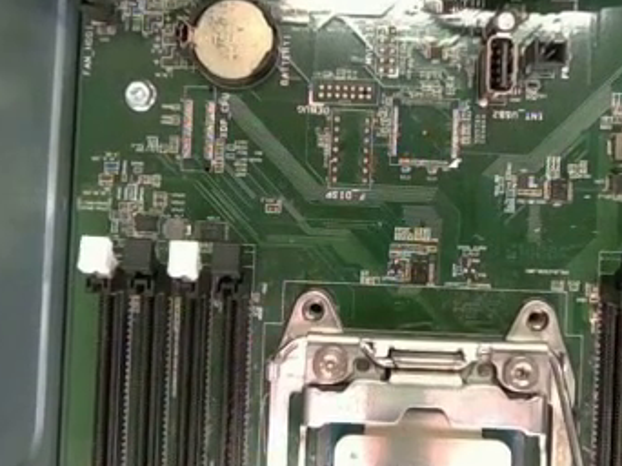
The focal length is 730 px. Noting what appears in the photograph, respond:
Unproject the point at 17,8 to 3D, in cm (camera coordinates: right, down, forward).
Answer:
(-6.4, -4.9, 16.0)

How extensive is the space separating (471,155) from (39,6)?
109 millimetres

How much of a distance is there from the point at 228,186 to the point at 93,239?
0.035m

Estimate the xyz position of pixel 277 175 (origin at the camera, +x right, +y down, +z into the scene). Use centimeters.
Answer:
(-0.8, -1.4, 18.3)

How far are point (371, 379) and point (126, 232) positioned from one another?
0.234 ft

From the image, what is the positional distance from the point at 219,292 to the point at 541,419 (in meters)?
0.083

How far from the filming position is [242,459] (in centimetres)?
18.2

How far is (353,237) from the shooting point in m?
0.181

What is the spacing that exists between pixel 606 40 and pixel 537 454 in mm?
104

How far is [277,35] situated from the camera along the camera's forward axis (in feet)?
0.597

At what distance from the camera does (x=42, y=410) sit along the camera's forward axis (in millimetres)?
180

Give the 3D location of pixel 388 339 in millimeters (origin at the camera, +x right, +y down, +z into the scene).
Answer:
(19, 26, 176)

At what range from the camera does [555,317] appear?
0.176m

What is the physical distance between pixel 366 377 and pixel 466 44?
0.087 metres

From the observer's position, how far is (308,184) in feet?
0.598

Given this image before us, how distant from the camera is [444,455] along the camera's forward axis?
0.171 metres

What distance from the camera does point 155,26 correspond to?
185 mm

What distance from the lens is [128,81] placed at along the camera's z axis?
18.6cm
